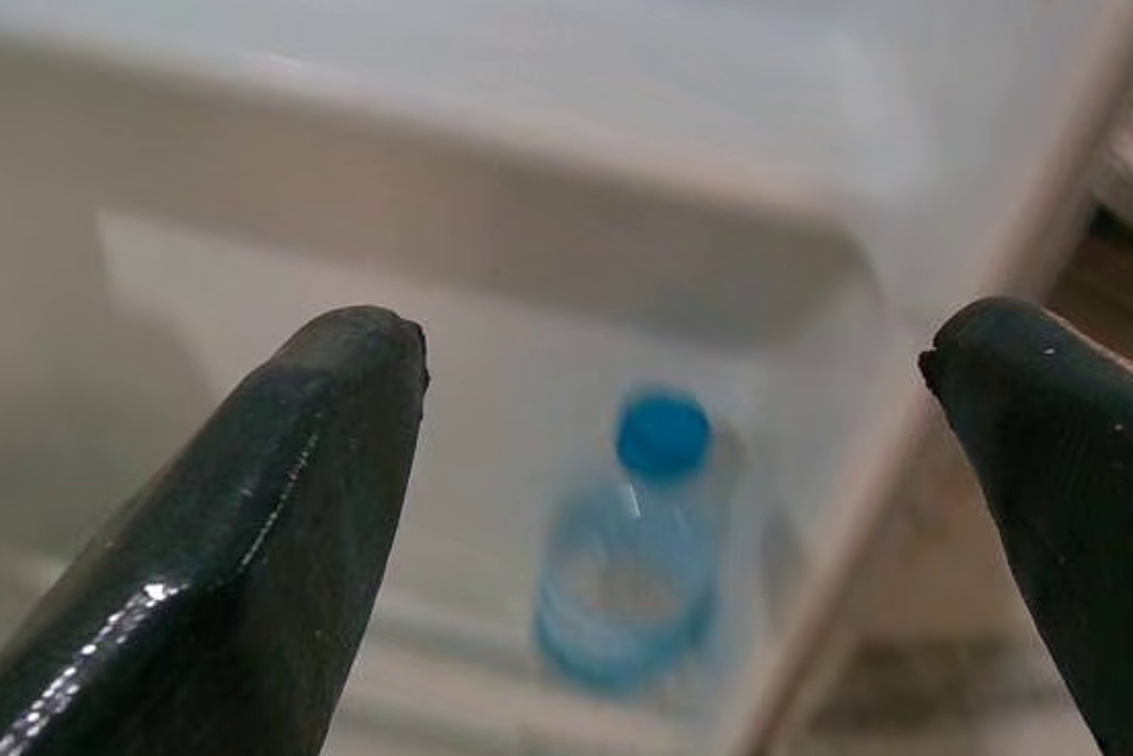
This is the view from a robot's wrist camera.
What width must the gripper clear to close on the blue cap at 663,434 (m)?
0.033 m
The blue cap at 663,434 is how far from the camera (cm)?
30.3 cm
